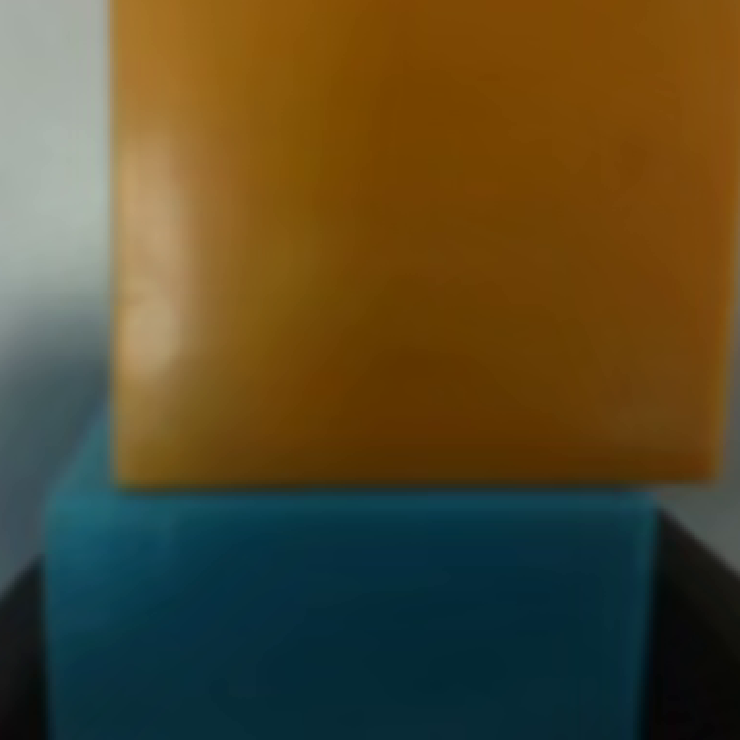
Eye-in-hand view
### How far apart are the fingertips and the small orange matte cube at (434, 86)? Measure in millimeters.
61

